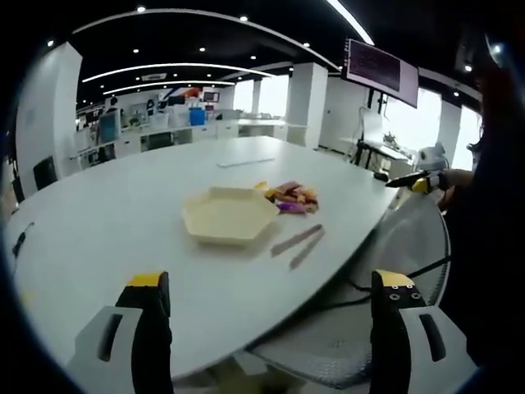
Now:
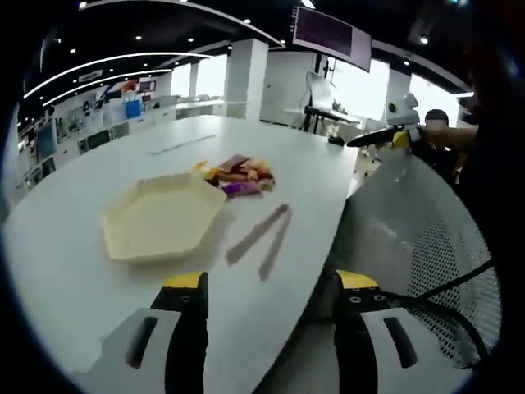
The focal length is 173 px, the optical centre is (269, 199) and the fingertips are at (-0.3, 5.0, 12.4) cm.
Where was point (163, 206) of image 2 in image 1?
[230, 209]
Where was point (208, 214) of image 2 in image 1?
[265, 220]
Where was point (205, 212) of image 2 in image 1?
[263, 218]
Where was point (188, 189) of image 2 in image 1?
[251, 201]
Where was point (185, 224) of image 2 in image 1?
[246, 225]
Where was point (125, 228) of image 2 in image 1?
[201, 217]
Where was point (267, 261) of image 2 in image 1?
[297, 260]
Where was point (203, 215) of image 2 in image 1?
[261, 220]
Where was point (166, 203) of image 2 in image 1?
[232, 207]
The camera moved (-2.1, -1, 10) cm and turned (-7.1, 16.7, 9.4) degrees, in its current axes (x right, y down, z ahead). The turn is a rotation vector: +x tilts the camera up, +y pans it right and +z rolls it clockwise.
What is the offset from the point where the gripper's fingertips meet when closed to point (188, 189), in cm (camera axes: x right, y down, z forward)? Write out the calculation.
In image 1: (251, 201)
Lens distortion: small
Corrected for the turn = (251, 201) rotated by (7.1, -16.7, -9.4) degrees = (196, 186)
Disparity in x = 196 − 188 = 8 px, too small to triangulate
Depth by eye ≈ 30.1 cm
Right of the camera ≈ -15.4 cm
Down from the camera ≈ -1.9 cm
From the fingertips = (right, down, depth) − fingertips = (-15.4, -1.9, 30.1) − (-0.3, 5.0, 12.4) = (-15.1, -6.9, 17.7) cm
Between the fingers? no
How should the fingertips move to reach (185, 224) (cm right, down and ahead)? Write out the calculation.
In image 1: (246, 225)
Lens distortion: too large to triangulate
Depth by eye ≈ 23.0 cm
Right of the camera ≈ -12.3 cm
Down from the camera ≈ 3.7 cm
From the fingertips = (right, down, depth) − fingertips = (-12.3, 3.7, 23.0) − (-0.3, 5.0, 12.4) = (-12.0, -1.3, 10.6) cm
Between the fingers? no
